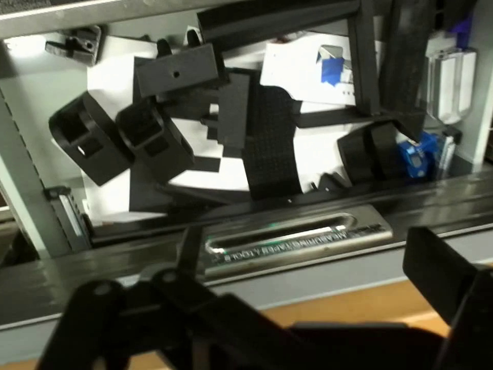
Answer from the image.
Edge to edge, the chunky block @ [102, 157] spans 2.2 inches.
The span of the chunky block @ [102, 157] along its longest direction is 3.4 inches.
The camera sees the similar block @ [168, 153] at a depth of 15.3 inches.
